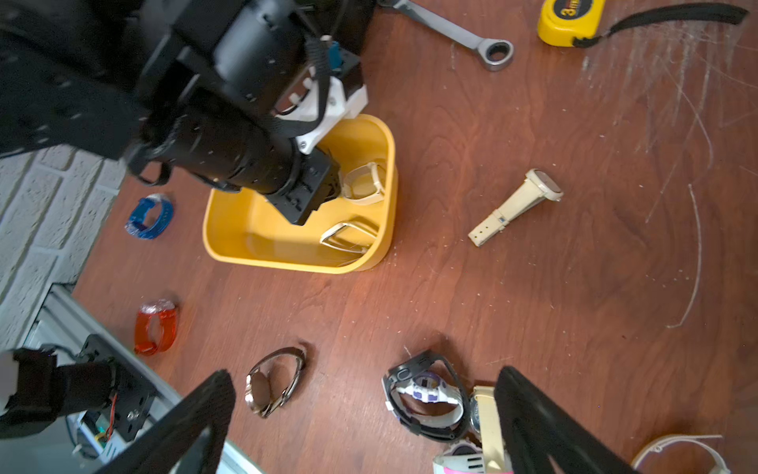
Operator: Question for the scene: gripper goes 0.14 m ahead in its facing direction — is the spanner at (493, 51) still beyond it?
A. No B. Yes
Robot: B. Yes
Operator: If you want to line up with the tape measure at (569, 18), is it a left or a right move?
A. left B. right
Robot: B. right
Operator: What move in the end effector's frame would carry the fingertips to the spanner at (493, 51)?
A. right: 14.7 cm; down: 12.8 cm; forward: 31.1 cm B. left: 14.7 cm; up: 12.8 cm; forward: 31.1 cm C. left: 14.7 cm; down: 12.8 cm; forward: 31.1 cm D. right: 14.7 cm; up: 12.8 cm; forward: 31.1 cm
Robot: D. right: 14.7 cm; up: 12.8 cm; forward: 31.1 cm
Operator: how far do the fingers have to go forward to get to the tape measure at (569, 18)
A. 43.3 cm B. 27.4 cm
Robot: B. 27.4 cm
